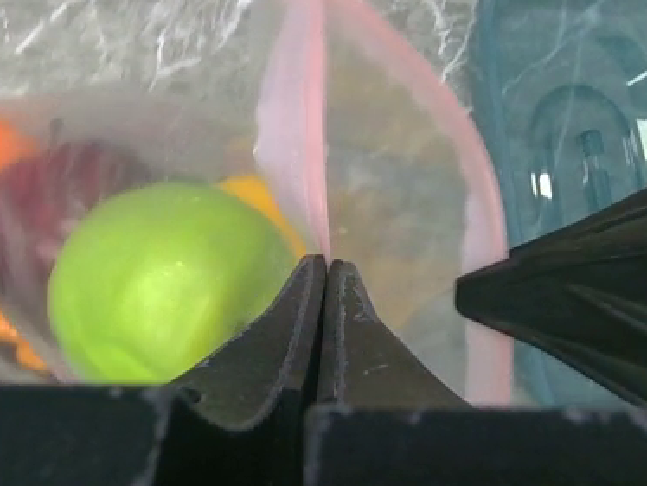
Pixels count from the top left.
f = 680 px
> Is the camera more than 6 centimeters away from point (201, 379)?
Yes.
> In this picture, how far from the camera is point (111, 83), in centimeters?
42.4 centimeters.
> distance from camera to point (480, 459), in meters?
0.032 meters.
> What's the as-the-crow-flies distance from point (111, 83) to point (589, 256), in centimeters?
33.2 centimeters.
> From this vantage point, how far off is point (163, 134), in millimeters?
428 millimeters.
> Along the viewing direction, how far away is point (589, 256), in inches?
7.3 inches.
